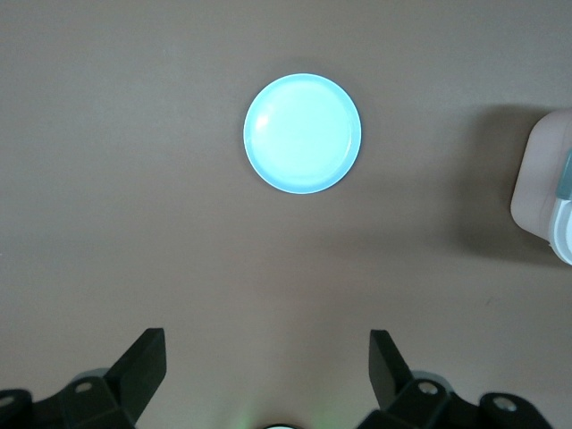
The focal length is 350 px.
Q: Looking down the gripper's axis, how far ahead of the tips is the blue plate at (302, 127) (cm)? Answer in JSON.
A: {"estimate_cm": 41.0}
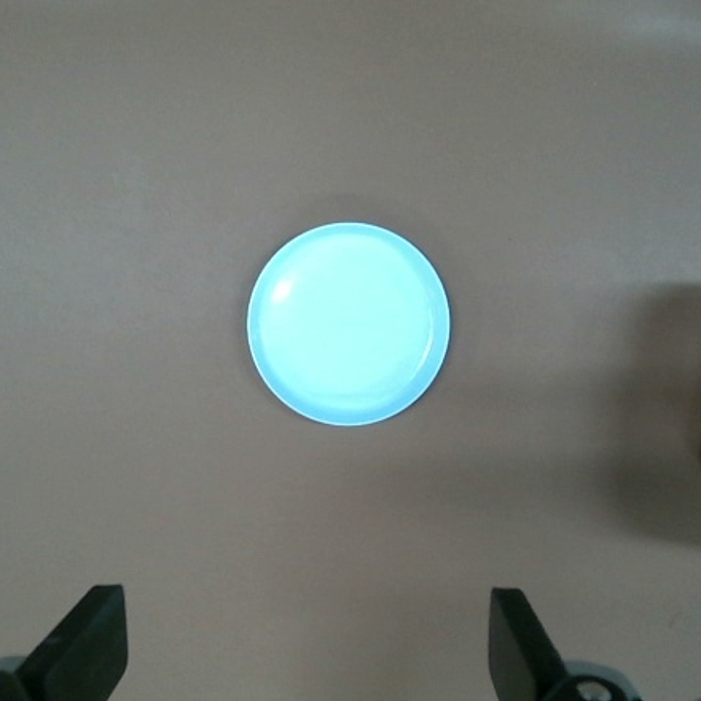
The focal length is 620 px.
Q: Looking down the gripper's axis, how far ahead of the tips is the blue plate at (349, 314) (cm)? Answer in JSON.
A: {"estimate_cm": 42.6}
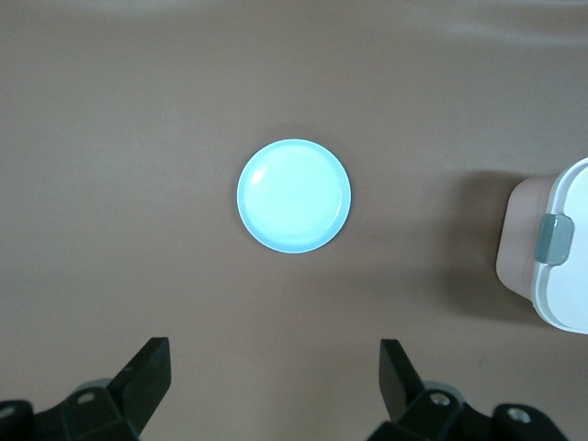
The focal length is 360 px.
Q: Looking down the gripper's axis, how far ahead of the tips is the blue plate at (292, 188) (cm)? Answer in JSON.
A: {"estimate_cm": 43.9}
